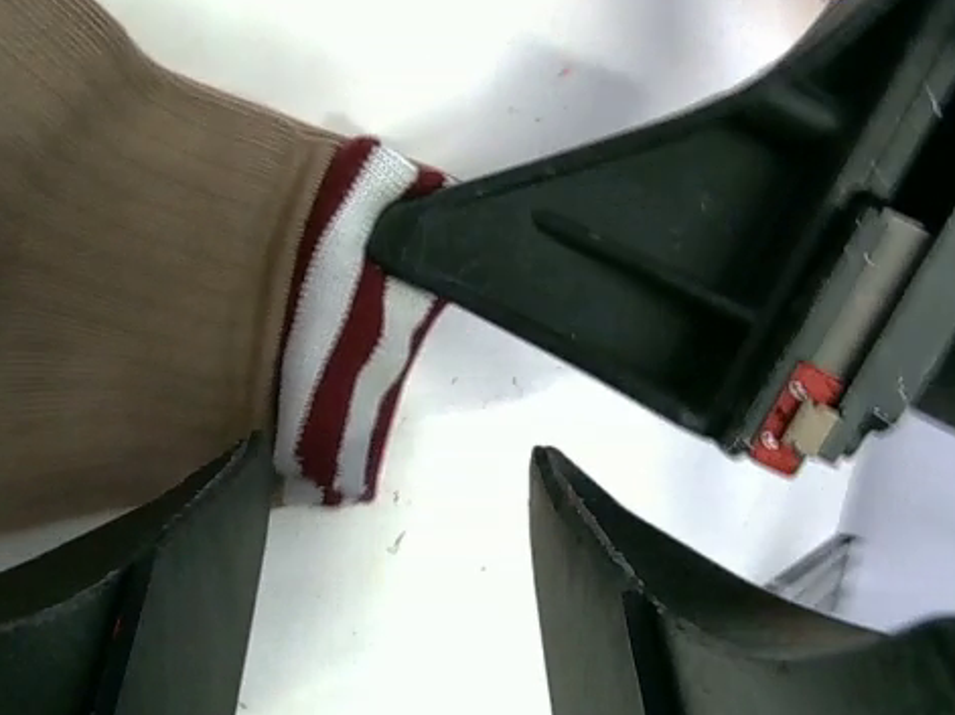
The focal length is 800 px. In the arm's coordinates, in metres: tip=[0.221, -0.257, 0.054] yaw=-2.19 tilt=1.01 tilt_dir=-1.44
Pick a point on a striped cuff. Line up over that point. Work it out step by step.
Striped cuff: pixel (341, 321)
Spot straight below the gripper: (285, 419)
Offset right in the image ≈ 0.012 m
Offset up in the image ≈ 0.022 m
Image right, in the arm's axes = (cos(yaw), sin(yaw)) = (cos(-2.19), sin(-2.19)) = (-0.580, -0.814)
Image up, in the arm's axes = (-sin(yaw), cos(yaw)) = (0.814, -0.580)
Move = offset right × image right + offset up × image up = 0.012 × (-0.580, -0.814) + 0.022 × (0.814, -0.580) = (0.011, -0.023) m
Target = tip + move = (0.221, -0.257) + (0.011, -0.023) = (0.232, -0.280) m
Distance to move = √(0.011² + (-0.023)²) = 0.025 m
Lined up already (within 0.02 m)? 0.025 ≥ 0.02, so no
